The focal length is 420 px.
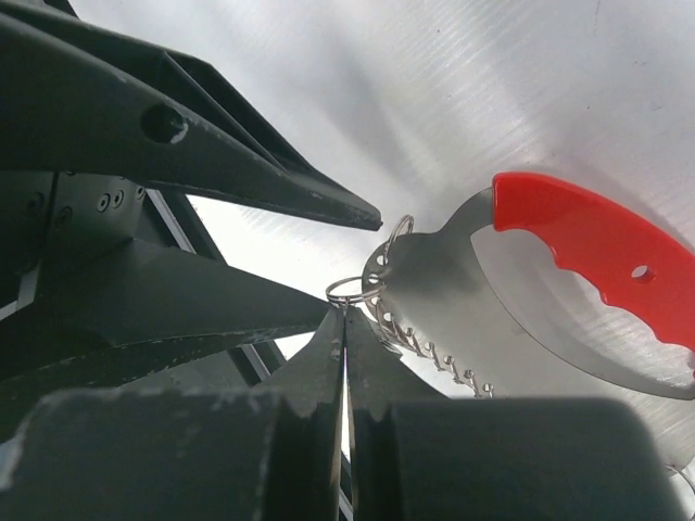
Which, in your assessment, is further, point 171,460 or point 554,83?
point 554,83

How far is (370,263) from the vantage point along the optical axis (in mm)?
170

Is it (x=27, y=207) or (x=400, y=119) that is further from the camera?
(x=400, y=119)

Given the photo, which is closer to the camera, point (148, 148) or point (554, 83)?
point (148, 148)

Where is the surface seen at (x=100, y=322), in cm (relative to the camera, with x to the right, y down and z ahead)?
(-6.2, 1.4, 10.4)

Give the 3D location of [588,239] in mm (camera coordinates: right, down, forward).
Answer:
(88, -10, 154)

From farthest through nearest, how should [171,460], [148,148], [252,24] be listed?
[252,24]
[148,148]
[171,460]

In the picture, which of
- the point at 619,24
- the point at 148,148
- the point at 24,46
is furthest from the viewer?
the point at 619,24

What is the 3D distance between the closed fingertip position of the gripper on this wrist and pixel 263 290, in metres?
0.03

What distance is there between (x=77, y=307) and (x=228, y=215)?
143mm

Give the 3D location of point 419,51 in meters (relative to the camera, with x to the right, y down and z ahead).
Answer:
(0.029, -0.089, 0.174)

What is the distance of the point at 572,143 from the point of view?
6.21 inches

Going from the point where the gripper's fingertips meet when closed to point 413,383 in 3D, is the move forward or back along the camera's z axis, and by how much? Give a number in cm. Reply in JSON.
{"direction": "back", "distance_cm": 6.8}

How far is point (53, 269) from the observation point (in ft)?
0.37

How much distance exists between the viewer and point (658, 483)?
0.097 ft

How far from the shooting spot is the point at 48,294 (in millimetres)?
108

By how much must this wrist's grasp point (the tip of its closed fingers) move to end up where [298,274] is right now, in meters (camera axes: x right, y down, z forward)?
(-0.026, -0.013, 0.082)

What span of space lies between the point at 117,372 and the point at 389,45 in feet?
0.53

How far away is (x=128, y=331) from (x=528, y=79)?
16.0 cm

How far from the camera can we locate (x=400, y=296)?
0.17m

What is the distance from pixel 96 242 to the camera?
130 millimetres

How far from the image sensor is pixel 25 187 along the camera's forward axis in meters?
0.09

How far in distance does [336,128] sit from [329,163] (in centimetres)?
1.6

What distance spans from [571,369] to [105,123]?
184mm

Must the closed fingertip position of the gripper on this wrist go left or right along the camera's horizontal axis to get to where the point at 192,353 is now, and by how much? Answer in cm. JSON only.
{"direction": "left", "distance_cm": 4.4}

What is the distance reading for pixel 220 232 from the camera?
24.9 cm

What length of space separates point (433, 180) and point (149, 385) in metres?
0.26
